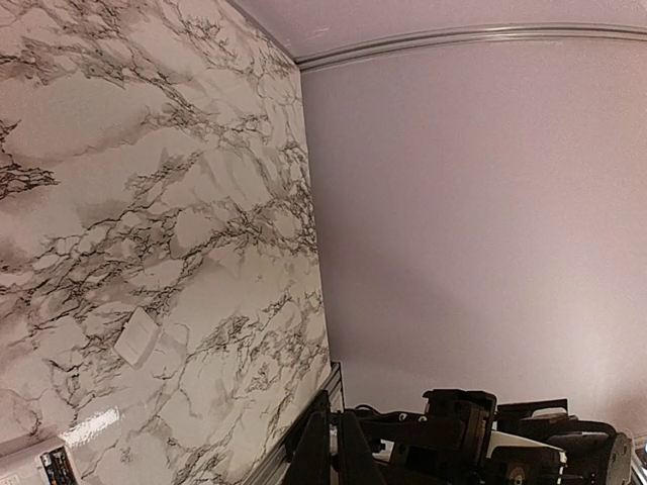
<question>Measure the straight-line distance from pixel (581,116) to pixel (365,112). Answer in cm. Return JSON.</question>
<answer>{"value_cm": 49.6}</answer>
<question>pixel (306,152) or pixel (202,60) nearer to camera
Return JSON.</question>
<answer>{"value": "pixel (202,60)"}</answer>
<question>the depth at pixel (188,398)? Answer in cm. Return JSON.</question>
<answer>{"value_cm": 31.9}</answer>
<question>need distance pixel (202,60) to pixel (306,152)
Answer in cm. Return JSON.</question>
<answer>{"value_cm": 35.7}</answer>
<question>Any idea how far pixel (401,31) is from pixel (493,318)? Answer in cm. Return JSON.</question>
<answer>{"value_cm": 65.8}</answer>
<question>Give the depth of pixel (401,31) relative to the camera. Answer in cm. Return JSON.</question>
<answer>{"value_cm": 63.2}</answer>
<question>What's the z-distance of pixel (581,116) from the camera? Answer in cm. Return JSON.</question>
<answer>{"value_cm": 56.8}</answer>
<question>What distance is pixel (365,112) from the camera at? Answer in cm. Return JSON.</question>
<answer>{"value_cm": 71.7}</answer>
